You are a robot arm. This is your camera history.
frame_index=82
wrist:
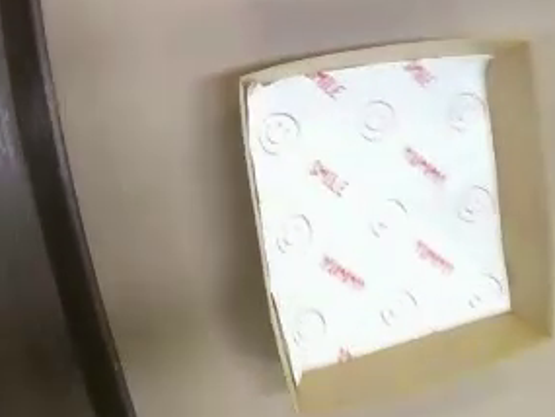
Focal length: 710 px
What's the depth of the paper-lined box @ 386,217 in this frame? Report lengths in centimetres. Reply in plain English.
31.7 centimeters.

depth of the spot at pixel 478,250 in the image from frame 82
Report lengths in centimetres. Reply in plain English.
Approximately 33.2 centimeters.

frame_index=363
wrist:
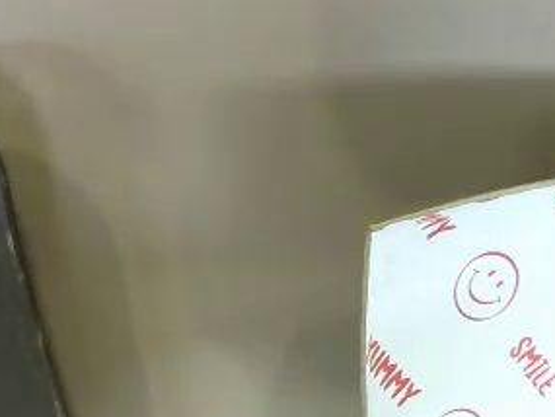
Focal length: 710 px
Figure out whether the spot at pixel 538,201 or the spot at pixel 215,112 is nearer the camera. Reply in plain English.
The spot at pixel 538,201 sits closer.

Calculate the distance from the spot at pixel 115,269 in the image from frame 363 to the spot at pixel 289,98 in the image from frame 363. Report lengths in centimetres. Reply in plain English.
My estimate is 7.5 centimeters.

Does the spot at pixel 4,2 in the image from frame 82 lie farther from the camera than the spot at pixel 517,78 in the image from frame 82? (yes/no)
No

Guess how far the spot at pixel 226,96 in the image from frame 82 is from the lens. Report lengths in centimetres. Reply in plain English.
Maybe 29.1 centimeters.

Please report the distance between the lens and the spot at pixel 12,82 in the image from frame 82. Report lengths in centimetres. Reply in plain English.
Somewhere near 26.2 centimeters.

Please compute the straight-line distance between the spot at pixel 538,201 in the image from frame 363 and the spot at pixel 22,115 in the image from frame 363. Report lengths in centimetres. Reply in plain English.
About 14.4 centimeters apart.

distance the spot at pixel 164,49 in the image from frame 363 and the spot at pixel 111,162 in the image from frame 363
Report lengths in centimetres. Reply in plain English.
3.6 centimeters

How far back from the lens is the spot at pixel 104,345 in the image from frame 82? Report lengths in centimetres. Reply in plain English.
It's roughly 28.6 centimeters from the lens.

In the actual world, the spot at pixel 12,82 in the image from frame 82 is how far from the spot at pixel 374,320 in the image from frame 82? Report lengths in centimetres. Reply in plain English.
The distance is about 19.1 centimeters.

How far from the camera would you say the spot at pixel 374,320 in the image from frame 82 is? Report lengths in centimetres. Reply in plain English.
That's 32.4 centimeters.

